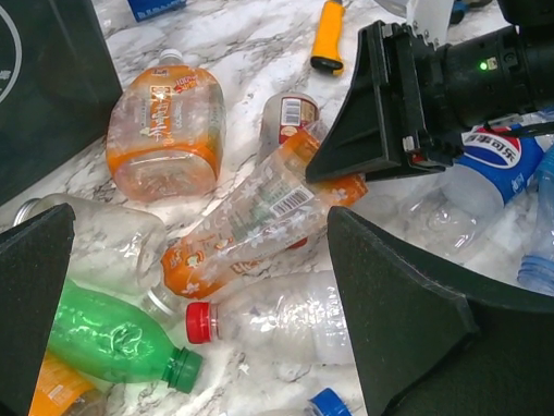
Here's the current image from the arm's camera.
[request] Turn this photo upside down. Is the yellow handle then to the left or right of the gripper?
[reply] Left
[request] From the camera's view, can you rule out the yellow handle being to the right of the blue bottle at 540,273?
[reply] Yes
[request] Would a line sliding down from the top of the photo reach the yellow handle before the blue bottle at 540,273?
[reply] Yes
